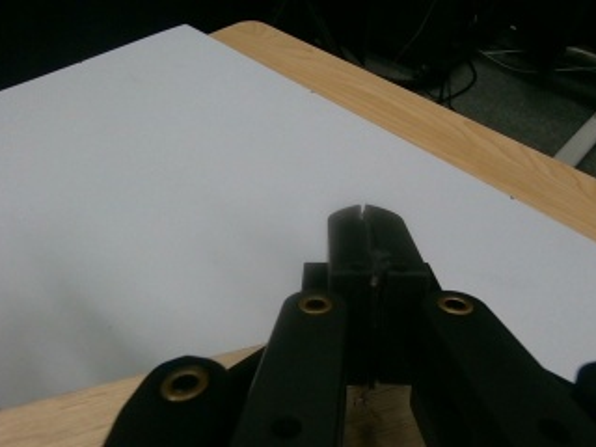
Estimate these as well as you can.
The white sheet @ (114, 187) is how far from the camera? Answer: Roughly 0.299 meters from the viewpoint.
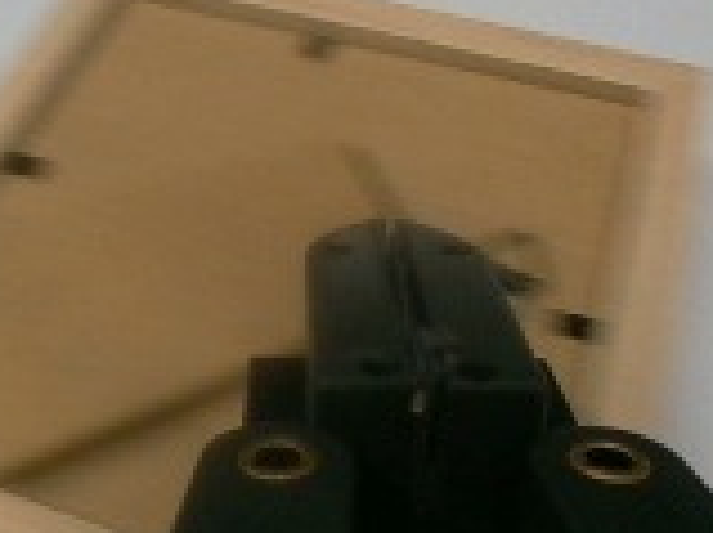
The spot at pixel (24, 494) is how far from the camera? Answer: Roughly 0.127 meters from the viewpoint.
